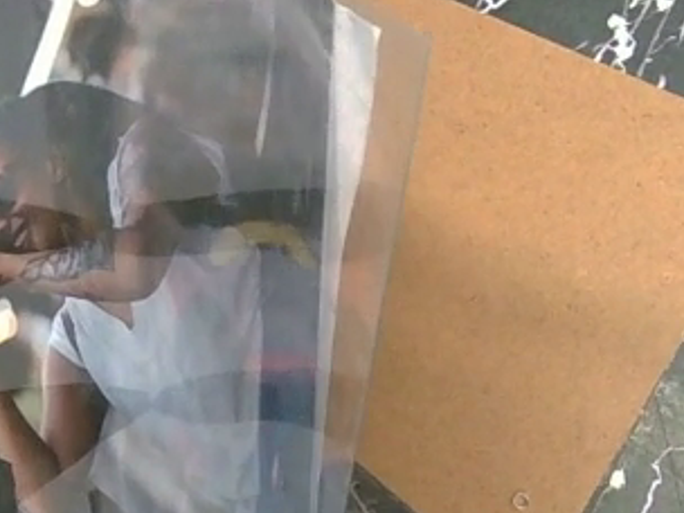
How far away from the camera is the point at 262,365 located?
0.24 metres

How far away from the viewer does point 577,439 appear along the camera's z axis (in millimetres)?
236

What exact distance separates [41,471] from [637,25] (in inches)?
7.31

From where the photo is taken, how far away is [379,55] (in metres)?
0.25

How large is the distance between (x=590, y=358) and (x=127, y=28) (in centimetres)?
14.4

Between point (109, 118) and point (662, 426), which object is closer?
point (662, 426)

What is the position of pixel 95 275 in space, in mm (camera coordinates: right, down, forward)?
(-65, 5, 253)

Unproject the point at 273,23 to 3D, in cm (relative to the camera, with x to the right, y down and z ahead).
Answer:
(-1.8, -5.8, 25.2)

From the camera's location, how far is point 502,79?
24.6 centimetres

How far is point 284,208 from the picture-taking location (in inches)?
9.69

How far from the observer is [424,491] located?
23.9 centimetres

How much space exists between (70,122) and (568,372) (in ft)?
0.47

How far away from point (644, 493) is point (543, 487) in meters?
0.02

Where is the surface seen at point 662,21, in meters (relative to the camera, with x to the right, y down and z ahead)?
(0.073, -0.054, 0.246)

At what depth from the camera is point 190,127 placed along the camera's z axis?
9.92 inches

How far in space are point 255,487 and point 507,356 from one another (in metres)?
0.07

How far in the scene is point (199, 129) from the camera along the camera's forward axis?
0.824 feet

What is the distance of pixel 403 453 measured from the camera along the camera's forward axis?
241 mm

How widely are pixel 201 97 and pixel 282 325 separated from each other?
0.06 m
